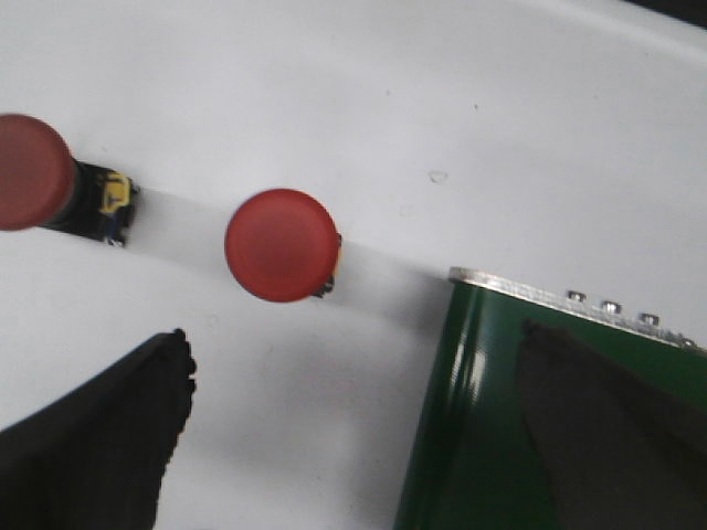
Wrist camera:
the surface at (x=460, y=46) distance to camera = 0.278 meters
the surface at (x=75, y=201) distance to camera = 0.200 meters
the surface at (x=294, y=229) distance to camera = 0.185 meters
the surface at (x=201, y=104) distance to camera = 0.263 meters
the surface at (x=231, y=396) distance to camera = 0.249 meters
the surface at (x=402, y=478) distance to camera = 0.250 meters
